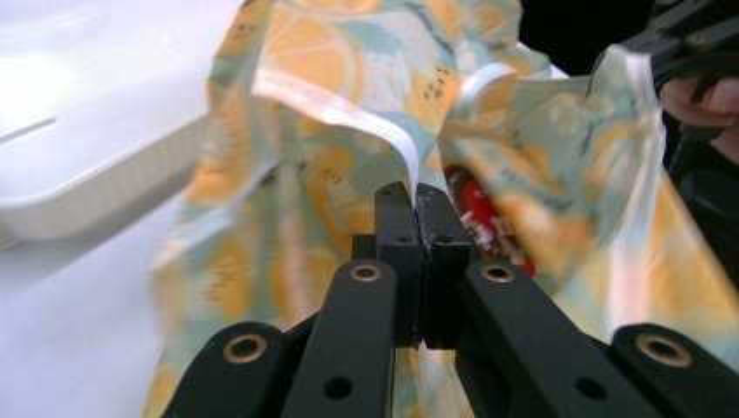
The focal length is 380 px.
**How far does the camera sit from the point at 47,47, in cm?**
Approximately 24.3 centimeters.

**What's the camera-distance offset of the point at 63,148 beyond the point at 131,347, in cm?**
Approximately 4.0 centimeters.

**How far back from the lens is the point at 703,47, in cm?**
Approximately 18.3 centimeters.

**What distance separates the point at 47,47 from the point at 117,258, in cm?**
Approximately 16.3 centimeters.

